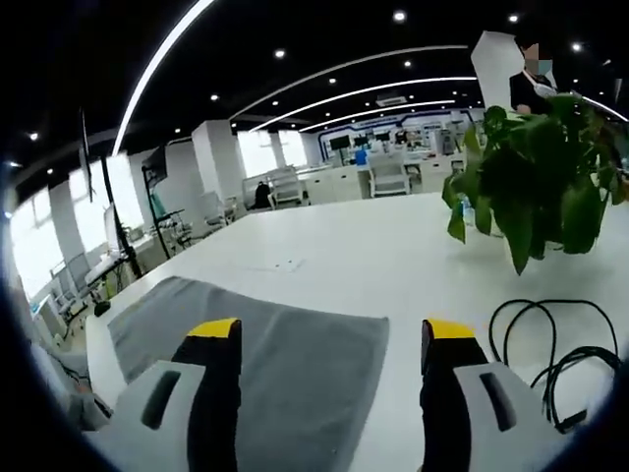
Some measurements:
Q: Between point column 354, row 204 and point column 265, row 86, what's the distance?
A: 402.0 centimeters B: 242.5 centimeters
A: A
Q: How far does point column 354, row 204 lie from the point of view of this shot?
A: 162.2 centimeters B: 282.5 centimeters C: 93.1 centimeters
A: C
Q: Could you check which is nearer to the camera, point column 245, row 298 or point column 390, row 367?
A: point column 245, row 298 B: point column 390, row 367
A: B
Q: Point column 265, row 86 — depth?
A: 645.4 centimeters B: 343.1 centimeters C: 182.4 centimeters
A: B
